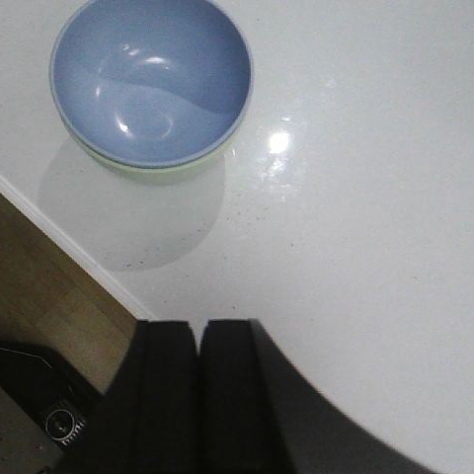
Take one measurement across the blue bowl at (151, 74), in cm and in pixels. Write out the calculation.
Real size: about 13.6 cm
Opposite edges: (51, 84), (250, 84)
Size in the image = 250 - 51 = 199 px
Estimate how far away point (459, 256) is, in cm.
36.8
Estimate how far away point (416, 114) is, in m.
0.416
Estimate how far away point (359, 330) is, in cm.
34.5
